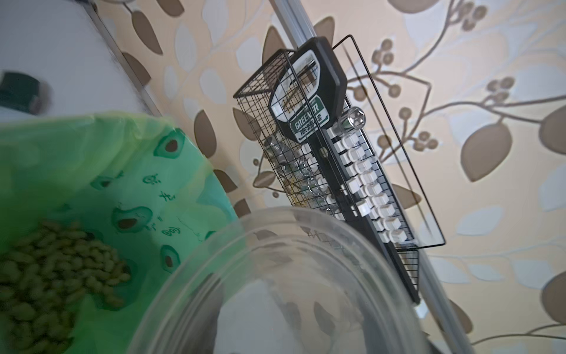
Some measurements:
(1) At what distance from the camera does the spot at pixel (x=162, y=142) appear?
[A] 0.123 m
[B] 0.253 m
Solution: B
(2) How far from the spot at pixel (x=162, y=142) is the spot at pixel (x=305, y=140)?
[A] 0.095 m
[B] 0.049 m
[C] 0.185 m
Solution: C
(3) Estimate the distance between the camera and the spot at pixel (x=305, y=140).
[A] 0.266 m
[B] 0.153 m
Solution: A
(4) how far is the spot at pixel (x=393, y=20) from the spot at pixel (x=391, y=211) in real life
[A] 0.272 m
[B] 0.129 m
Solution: A
